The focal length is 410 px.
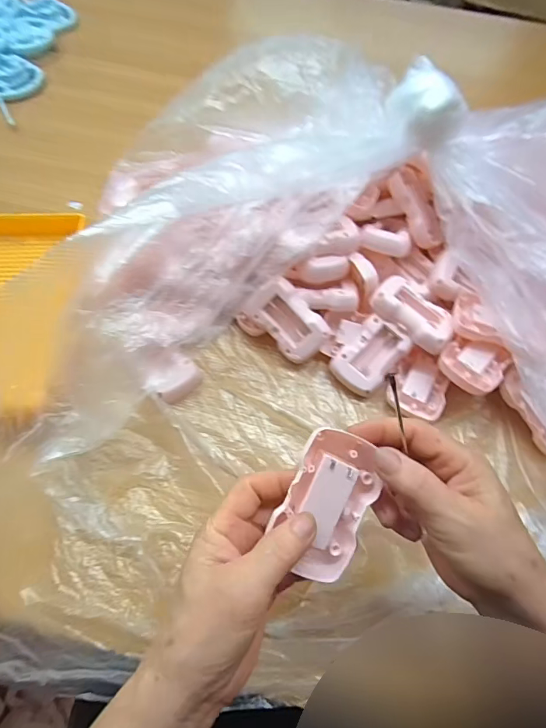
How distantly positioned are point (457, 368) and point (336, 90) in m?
0.302

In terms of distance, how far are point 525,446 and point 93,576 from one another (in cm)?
40.7

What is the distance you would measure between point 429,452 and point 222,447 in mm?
198

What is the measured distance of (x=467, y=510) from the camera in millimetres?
227

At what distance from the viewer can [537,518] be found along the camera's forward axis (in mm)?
364

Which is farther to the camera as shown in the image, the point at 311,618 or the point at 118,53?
the point at 118,53

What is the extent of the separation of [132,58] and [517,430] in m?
0.873

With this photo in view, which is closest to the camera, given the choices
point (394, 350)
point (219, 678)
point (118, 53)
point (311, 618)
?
point (219, 678)

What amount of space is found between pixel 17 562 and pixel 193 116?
0.455 meters

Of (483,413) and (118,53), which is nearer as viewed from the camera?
(483,413)

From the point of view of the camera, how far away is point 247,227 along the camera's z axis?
0.383 metres

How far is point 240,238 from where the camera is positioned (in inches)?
15.01

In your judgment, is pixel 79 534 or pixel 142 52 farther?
pixel 142 52

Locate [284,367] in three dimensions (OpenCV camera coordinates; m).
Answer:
(0.013, 0.003, 0.438)

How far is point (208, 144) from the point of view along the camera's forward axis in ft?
1.594

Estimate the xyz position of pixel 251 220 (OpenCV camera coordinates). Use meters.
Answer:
(-0.020, -0.133, 0.384)

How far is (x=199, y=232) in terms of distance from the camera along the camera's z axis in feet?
1.219

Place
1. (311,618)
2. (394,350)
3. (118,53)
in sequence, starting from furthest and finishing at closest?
(118,53) → (394,350) → (311,618)

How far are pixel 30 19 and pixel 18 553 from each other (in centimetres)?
92.4

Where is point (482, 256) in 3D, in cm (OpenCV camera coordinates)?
(20.8, -10.6, 41.1)

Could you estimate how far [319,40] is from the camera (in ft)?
1.383

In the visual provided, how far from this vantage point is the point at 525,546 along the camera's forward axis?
0.739ft

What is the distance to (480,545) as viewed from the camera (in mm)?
222
